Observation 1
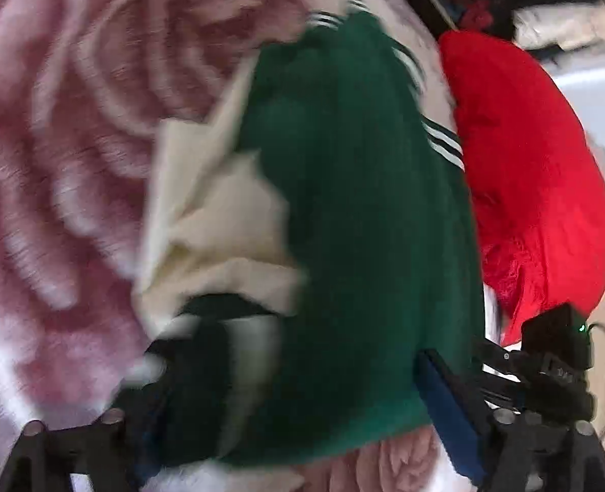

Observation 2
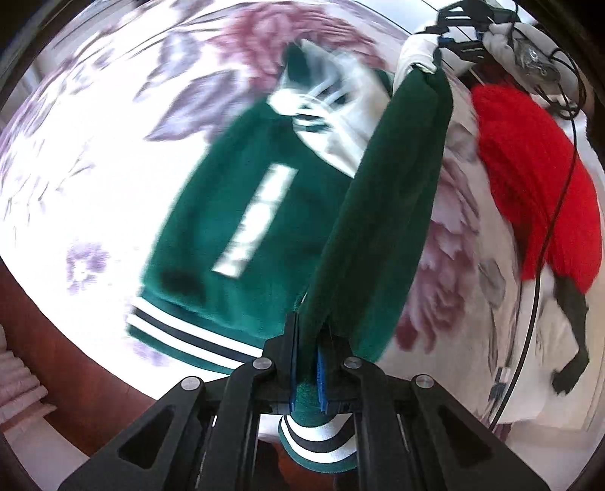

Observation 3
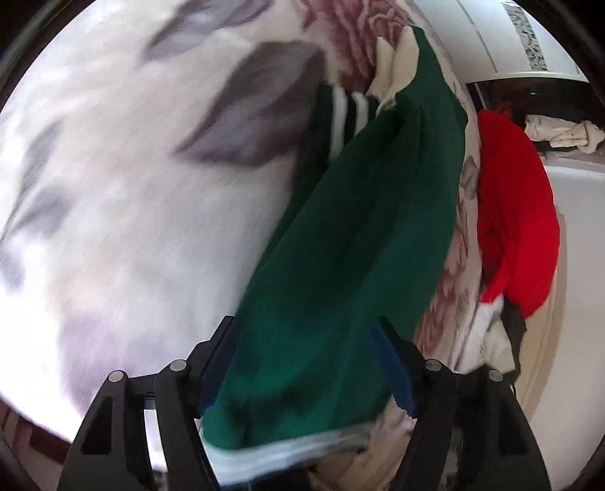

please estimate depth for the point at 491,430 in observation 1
2.5 inches

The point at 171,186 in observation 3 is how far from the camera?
6.1 inches

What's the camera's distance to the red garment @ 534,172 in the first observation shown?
21.5 inches

